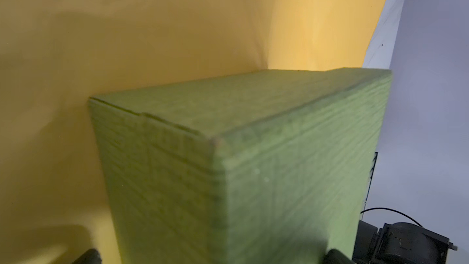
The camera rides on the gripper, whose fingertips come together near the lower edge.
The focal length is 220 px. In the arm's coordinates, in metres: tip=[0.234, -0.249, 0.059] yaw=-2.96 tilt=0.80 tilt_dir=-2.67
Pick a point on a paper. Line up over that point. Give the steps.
Paper: pixel (42, 26)
Where the gripper would land: (215, 262)
Offset right in the picture ≈ -0.040 m
Offset up in the picture ≈ 0.089 m
Picture right, in the arm's axes = (cos(yaw), sin(yaw)) = (cos(-2.96), sin(-2.96)) = (-0.984, -0.181)
Picture up, in the arm's axes = (-sin(yaw), cos(yaw)) = (0.181, -0.984)
Move = offset right × picture right + offset up × picture up = -0.040 × (-0.984, -0.181) + 0.089 × (0.181, -0.984) = (0.055, -0.080) m
Target = tip + move = (0.234, -0.249) + (0.055, -0.080) = (0.289, -0.329) m
Distance to move = √(0.055² + (-0.080)²) = 0.097 m
Lined up already (within 0.02 m)? 0.097 ≥ 0.02, so no
